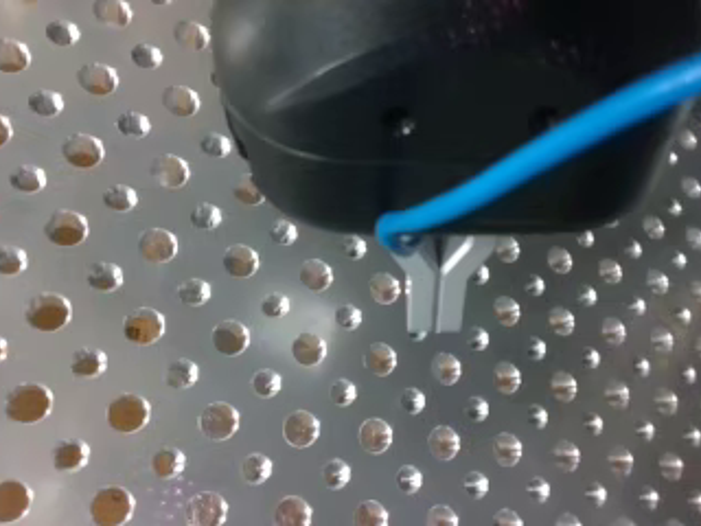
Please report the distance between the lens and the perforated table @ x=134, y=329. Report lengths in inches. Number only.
6.2
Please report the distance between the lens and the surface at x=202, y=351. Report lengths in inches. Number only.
6.4
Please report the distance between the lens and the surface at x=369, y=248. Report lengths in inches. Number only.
7.3
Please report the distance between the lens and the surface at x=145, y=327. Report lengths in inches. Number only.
6.3
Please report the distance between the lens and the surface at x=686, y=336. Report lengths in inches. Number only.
8.7
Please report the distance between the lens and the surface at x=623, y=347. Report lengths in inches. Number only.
8.2
